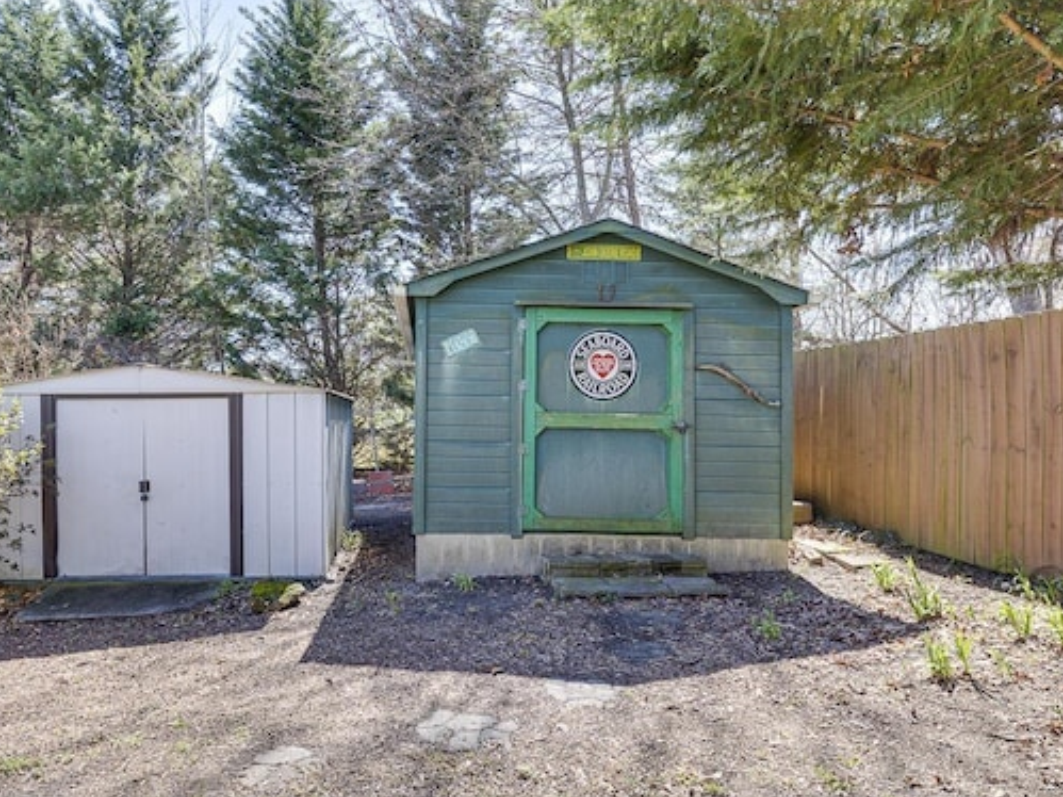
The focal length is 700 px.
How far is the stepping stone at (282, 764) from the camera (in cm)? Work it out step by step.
Endpoints: (239, 779), (314, 753)
True span ≈ 28.9 cm
Span in the image = √((314 − 239)² + (779 − 753)²) = 79 px
Distance = focal length × true span ÷ span in the image = 700 × 28.9 ÷ 79 = 256.1 cm
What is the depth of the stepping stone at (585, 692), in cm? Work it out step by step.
Endpoints: (545, 690), (617, 695)
True span ≈ 33.7 cm
Span in the image = √((617 − 545)² + (695 − 690)²) = 72 px
Distance = focal length × true span ÷ span in the image = 700 × 33.7 ÷ 72 = 327.6 cm
